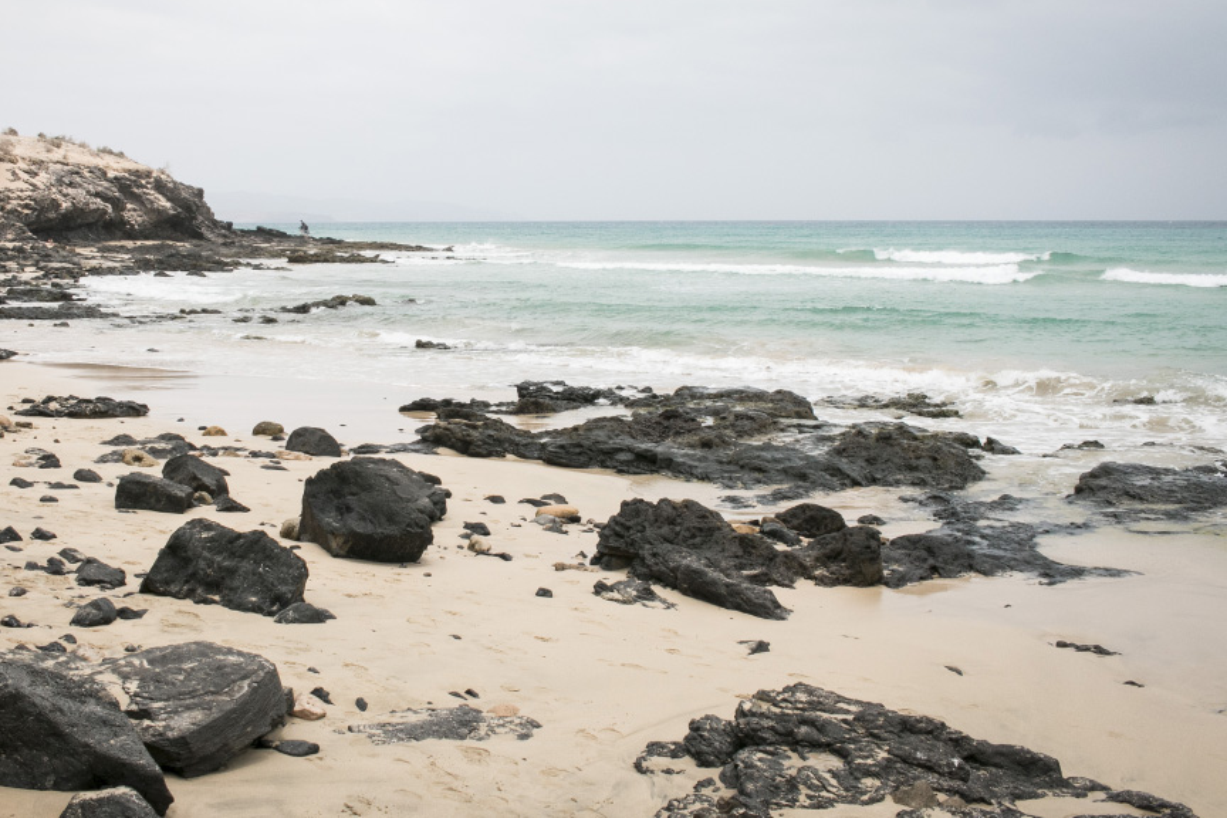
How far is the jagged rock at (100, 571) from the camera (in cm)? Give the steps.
Edges: (76, 570), (126, 576)
Physical span ≈ 23.3 cm
Span in pixels = √((126 − 76)² + (576 − 570)²) = 50 px
Focal length ≈ 980 px
Depth = focal length × physical span ÷ span in pixels = 980 × 23.3 ÷ 50 = 456.7 cm
